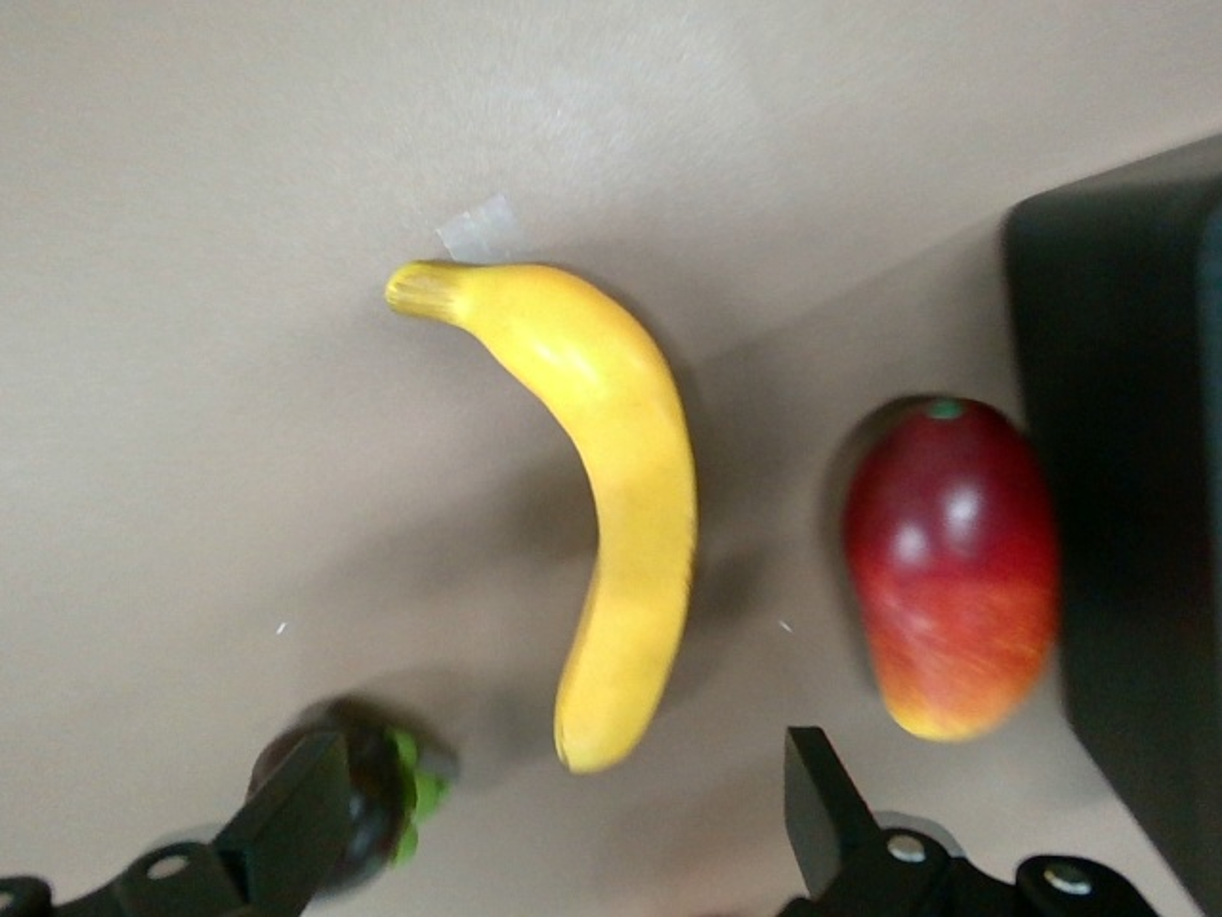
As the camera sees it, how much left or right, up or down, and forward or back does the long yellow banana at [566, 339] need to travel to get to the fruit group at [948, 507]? 111 mm right; 49 mm down; 3 mm back
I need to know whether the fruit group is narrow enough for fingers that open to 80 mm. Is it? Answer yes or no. yes
